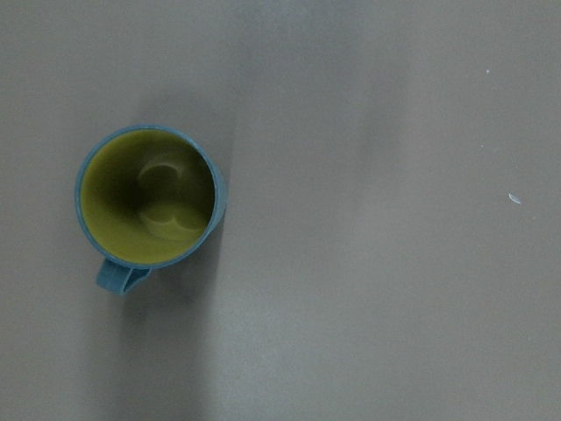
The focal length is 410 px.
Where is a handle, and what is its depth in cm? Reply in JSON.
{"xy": [117, 278], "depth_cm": 25.4}
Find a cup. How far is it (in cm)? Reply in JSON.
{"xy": [151, 193], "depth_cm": 33.0}
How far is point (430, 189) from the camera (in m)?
0.347
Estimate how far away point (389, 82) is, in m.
0.341
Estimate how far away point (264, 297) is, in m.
0.341
